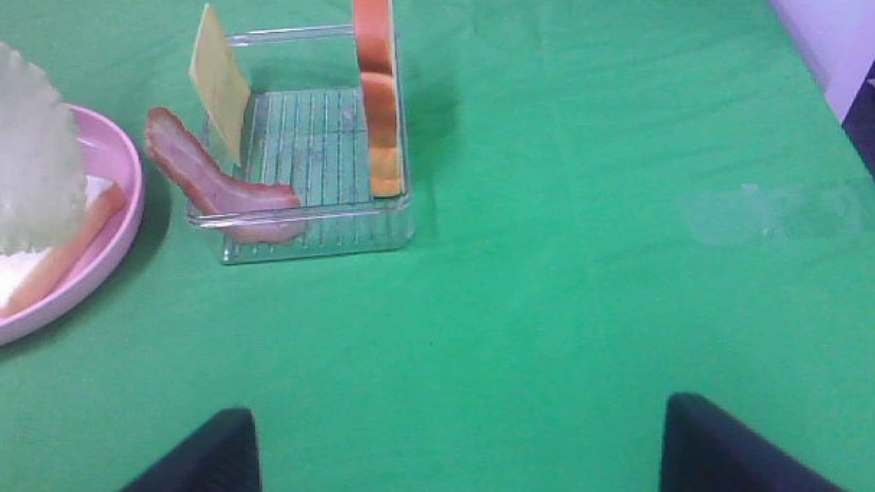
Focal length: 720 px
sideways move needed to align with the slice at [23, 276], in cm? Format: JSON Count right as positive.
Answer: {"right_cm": -24.2}
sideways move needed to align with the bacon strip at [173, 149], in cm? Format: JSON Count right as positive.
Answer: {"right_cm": -15.3}
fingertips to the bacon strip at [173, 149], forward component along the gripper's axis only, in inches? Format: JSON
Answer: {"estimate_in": 12.4}
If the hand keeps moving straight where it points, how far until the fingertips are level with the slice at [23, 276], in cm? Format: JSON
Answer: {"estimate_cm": 29.6}
